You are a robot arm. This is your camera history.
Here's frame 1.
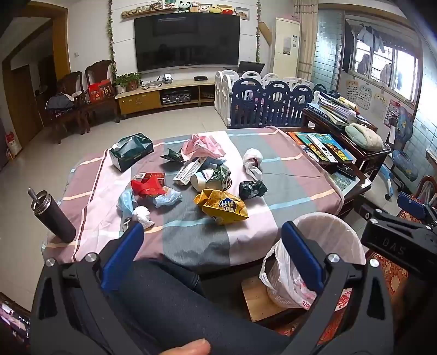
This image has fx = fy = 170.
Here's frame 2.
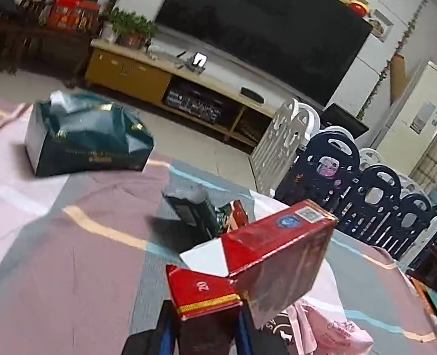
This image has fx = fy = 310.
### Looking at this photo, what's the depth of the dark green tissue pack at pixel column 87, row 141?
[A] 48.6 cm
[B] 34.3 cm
B

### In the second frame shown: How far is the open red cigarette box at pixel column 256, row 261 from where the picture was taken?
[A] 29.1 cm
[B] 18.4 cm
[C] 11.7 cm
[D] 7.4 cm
C

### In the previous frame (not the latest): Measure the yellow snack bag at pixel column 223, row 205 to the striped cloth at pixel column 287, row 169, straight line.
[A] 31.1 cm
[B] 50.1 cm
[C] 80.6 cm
A

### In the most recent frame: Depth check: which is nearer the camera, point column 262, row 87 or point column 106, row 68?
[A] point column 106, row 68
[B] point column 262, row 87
A

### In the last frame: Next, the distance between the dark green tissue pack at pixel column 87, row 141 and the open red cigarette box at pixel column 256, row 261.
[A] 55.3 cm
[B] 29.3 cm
B

